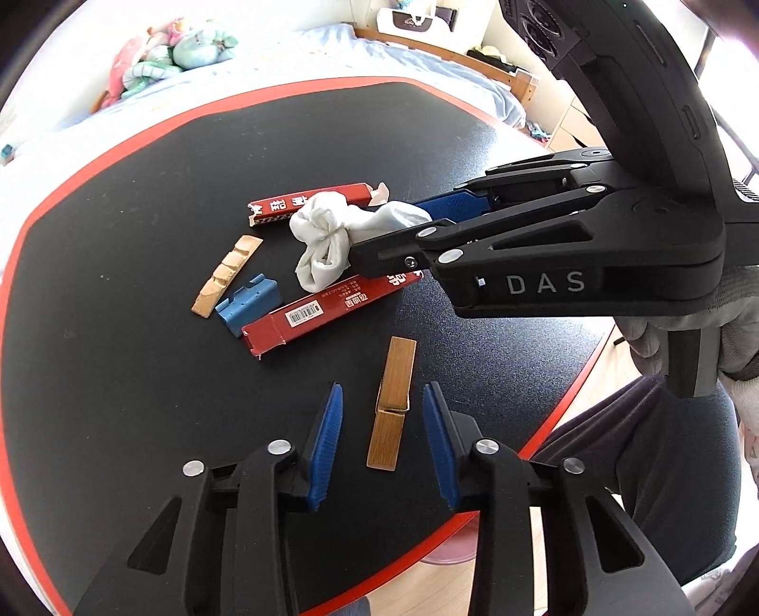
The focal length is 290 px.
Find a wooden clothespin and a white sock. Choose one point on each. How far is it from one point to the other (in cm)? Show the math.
Wooden clothespin: pixel (391, 403), depth ≈ 12.2 cm
White sock: pixel (331, 236), depth ≈ 13.0 cm
Difference in the image plane ≈ 7.9 cm
Depth difference = 13.0 - 12.2 = 0.8 cm
Distance = √(difference in the image plane² + depth difference²) = √(7.9² + 0.8²) = 7.9 cm
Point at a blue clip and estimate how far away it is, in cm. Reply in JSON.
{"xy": [247, 303], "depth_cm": 12.7}
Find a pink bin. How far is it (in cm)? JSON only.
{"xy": [446, 555], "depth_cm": 31.4}
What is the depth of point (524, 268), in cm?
6.7
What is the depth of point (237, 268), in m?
0.148
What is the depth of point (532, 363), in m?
0.152
